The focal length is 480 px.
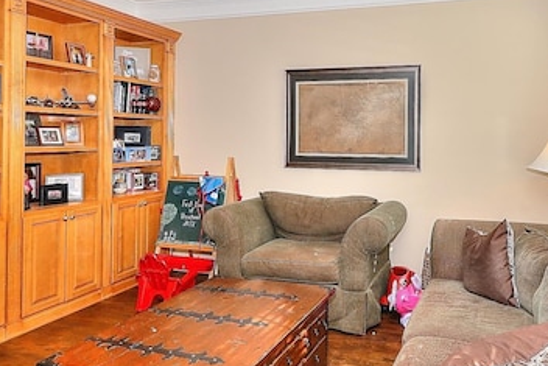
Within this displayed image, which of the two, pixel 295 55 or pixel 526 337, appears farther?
pixel 295 55

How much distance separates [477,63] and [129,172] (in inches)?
129

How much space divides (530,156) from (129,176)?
11.6 ft

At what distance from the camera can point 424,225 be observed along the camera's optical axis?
396 centimetres

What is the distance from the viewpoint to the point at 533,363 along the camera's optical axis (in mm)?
1225

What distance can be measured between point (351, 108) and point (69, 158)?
243 centimetres

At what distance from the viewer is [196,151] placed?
4.88 metres

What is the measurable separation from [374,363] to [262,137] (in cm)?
236

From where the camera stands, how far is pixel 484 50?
11.9 ft

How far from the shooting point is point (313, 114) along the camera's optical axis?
4.28m

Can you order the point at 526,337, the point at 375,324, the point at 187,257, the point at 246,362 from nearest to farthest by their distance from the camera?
1. the point at 526,337
2. the point at 246,362
3. the point at 375,324
4. the point at 187,257

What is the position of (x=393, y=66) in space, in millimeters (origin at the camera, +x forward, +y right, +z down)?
(3942, 1034, -1014)

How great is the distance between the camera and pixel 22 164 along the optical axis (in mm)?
3596

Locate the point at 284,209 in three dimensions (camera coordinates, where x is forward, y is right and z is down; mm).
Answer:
(4109, 105, 215)

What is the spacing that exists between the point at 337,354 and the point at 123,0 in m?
3.79

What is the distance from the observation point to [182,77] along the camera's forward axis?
4892 millimetres

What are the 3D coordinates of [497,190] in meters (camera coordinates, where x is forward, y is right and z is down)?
(3.69, 1.83, 0.07)

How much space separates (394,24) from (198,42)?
1976 millimetres

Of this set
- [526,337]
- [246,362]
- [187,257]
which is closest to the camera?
[526,337]

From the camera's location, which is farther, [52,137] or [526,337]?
[52,137]

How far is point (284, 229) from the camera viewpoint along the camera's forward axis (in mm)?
4143

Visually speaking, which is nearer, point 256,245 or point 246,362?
point 246,362

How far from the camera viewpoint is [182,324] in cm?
239
